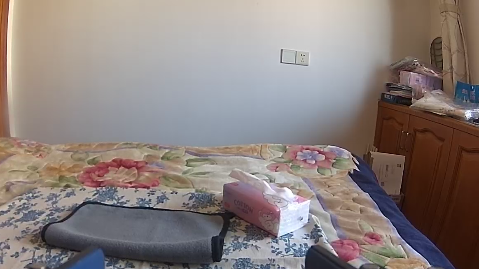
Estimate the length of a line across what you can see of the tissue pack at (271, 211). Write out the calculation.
Physical span: about 18.0 cm
Endpoints: (223, 200), (308, 221)
Apparent span = sqrt((308 - 223)^2 + (221 - 200)^2) = 88 px
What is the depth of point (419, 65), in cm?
137.2
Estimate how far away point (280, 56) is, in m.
1.718
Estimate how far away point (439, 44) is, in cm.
142.9
